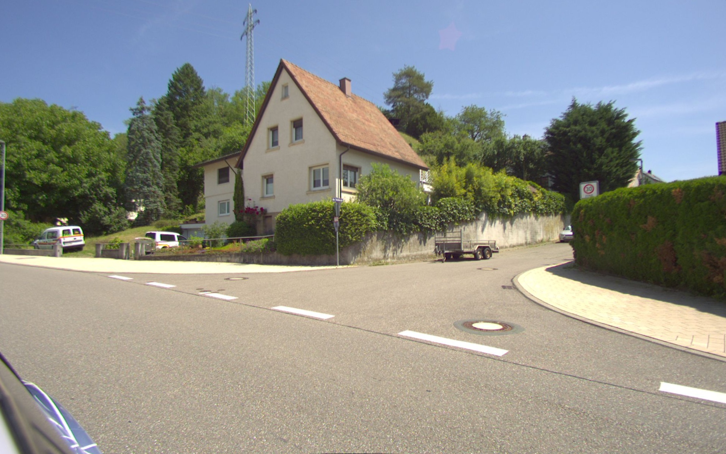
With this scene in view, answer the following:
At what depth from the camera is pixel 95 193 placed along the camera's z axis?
3606cm

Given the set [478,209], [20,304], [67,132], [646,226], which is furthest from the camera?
[67,132]

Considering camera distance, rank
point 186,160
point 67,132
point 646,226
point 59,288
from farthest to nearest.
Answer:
point 186,160
point 67,132
point 59,288
point 646,226

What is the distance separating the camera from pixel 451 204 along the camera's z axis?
21.6m

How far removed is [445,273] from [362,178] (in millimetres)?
7870

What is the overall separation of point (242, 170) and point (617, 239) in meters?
20.5

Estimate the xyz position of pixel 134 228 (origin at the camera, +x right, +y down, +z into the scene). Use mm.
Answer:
(-22413, 235, 37831)

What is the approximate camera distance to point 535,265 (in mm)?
15217

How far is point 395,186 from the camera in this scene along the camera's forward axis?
1845 centimetres

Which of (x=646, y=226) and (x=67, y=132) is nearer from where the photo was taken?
(x=646, y=226)

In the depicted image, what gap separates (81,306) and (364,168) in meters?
15.3

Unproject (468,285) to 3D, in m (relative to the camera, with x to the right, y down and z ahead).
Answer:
(3.00, 1.56, 10.17)

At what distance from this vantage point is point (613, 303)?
7.12 meters

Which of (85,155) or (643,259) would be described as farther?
(85,155)

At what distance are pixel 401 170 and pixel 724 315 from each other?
62.0ft

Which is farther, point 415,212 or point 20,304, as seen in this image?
point 415,212

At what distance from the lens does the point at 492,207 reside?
78.9 ft

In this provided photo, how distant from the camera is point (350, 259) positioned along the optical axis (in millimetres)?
16780

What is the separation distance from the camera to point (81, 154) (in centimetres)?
3506

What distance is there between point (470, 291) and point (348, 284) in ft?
10.9

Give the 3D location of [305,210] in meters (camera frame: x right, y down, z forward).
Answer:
(-2.27, -0.64, 16.61)

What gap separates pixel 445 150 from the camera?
41.3 meters

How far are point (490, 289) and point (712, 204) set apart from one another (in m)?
4.54
